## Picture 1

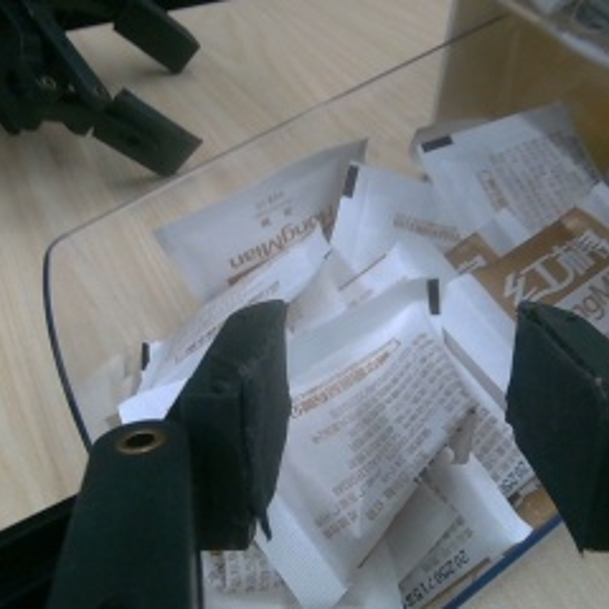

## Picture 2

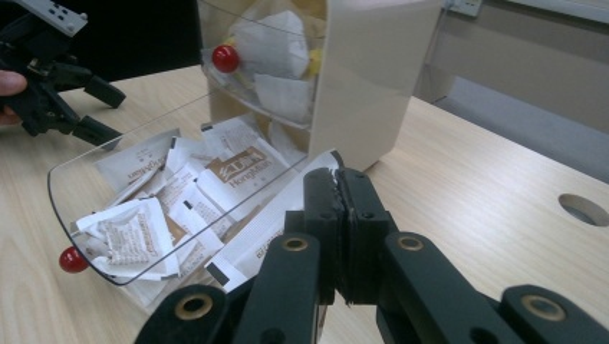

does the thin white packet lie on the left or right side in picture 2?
left

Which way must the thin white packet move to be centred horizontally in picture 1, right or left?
left

